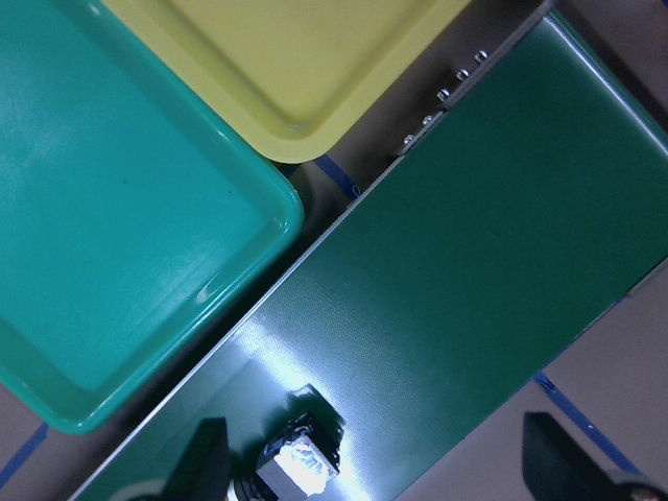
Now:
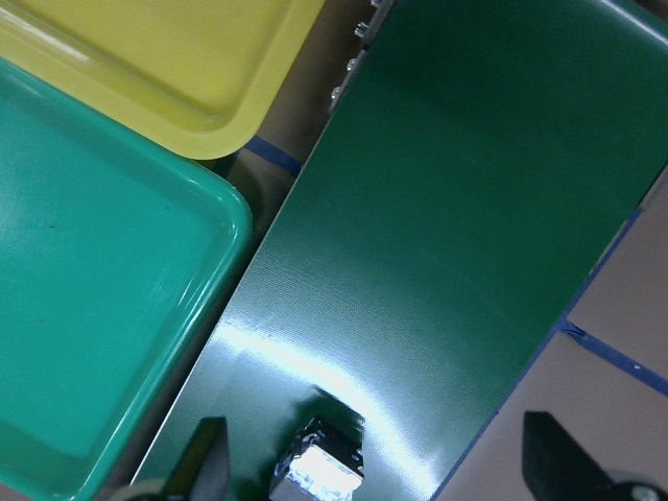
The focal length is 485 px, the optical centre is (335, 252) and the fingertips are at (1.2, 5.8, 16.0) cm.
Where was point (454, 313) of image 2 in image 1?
[445, 353]
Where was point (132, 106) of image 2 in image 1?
[226, 99]
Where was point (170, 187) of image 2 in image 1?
[236, 174]
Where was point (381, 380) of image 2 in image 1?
[366, 398]
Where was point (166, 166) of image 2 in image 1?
[239, 155]
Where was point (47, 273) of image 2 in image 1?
[109, 221]
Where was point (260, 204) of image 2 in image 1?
[310, 207]
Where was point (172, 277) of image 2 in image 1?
[217, 252]
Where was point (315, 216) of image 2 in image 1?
[353, 247]
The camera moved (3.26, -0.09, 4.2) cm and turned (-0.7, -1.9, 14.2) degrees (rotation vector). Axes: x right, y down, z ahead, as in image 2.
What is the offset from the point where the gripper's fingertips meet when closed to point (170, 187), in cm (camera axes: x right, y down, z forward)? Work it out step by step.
Same point in image 1: (236, 174)
Lens distortion: small
Without the rotation = (236, 174) rotated by (0.7, 1.9, -14.2) degrees = (236, 193)
Shift in x = 236 - 170 = 66 px
Pixels from centre = 236 - 335 = -99 px
Depth = (focal length * move right - pixels from centre * move ahead) / shift = (485 * 3.26 - (-99) * 4.2) / 66 = (1581.1 - (-415.8)) / 66 = 1996.9 / 66 = 30.3 cm
Right of the camera = (x - centre x) * depth / focal length = (170 - 335) * 30.3 / 485 = -10.3 cm
Down from the camera = (y - centre y) * depth / focal length = (187 - 252) * 30.3 / 485 = -4.1 cm
From the fingertips = (right, down, depth) - fingertips = (-10.3, -4.1, 30.3) - (1.2, 5.8, 16.0) = (-11.5, -9.9, 14.3) cm
Between the fingers? no
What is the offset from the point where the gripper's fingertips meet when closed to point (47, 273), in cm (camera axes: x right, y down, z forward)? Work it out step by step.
Same point in image 1: (109, 221)
Lens distortion: small
Without the rotation = (109, 221) rotated by (0.7, 1.9, -14.2) degrees = (127, 269)
Shift in x = 127 - 47 = 80 px
Pixels from centre = 127 - 335 = -208 px
Depth = (focal length * move right - pixels from centre * move ahead) / shift = (485 * 3.26 - (-208) * 4.2) / 80 = (1581.1 - (-873.6)) / 80 = 2454.7 / 80 = 30.7 cm
Right of the camera = (x - centre x) * depth / focal length = (47 - 335) * 30.7 / 485 = -18.2 cm
Down from the camera = (y - centre y) * depth / focal length = (273 - 252) * 30.7 / 485 = 1.3 cm
From the fingertips = (right, down, depth) - fingertips = (-18.2, 1.3, 30.7) - (1.2, 5.8, 16.0) = (-19.4, -4.5, 14.7) cm
Between the fingers? no
